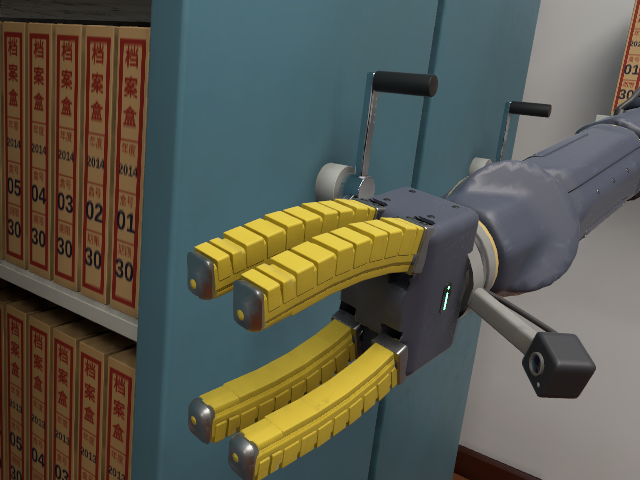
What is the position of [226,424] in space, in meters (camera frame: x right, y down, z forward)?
(-0.044, 0.086, 0.273)

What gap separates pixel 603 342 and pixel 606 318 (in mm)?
71

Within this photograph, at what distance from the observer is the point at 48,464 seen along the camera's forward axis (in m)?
0.80

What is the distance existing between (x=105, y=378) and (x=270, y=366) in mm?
477

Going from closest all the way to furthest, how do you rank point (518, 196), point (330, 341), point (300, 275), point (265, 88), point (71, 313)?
point (300, 275) → point (330, 341) → point (518, 196) → point (265, 88) → point (71, 313)

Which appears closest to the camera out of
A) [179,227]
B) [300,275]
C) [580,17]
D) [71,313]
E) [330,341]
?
[300,275]

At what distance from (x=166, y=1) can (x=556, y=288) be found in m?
1.49

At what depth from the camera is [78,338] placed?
2.394 ft

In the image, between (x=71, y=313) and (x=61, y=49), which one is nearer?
(x=61, y=49)

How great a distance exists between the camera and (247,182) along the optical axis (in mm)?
656

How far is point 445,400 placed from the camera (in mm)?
1457

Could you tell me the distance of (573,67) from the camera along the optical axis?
5.331 ft

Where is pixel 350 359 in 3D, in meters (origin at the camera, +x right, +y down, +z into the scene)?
(0.017, 0.068, 0.336)

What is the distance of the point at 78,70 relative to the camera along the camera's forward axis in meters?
0.65

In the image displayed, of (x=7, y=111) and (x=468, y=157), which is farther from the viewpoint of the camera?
(x=468, y=157)

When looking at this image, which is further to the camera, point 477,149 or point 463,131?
point 477,149

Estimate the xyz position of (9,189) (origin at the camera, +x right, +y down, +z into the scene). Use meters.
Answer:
(-0.405, -0.066, 0.766)

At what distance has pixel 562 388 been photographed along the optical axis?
279 mm

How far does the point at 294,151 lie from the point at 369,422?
59.7 cm

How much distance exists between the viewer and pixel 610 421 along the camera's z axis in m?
1.69

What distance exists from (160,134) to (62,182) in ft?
0.66

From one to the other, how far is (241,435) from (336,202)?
12.0cm

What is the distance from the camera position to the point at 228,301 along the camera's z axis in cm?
67.4
